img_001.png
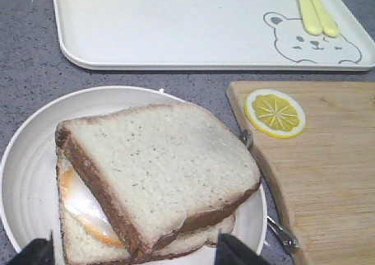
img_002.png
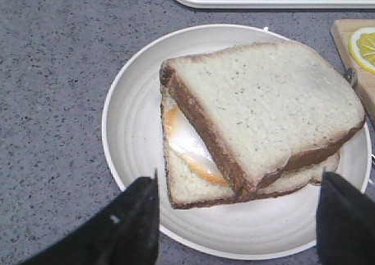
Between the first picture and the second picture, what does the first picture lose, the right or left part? left
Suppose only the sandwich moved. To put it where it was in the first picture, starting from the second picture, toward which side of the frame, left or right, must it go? left
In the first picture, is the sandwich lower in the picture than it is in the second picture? yes
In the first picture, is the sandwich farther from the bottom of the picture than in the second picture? no
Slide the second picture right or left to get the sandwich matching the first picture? left
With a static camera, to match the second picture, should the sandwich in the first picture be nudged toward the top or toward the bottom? toward the top
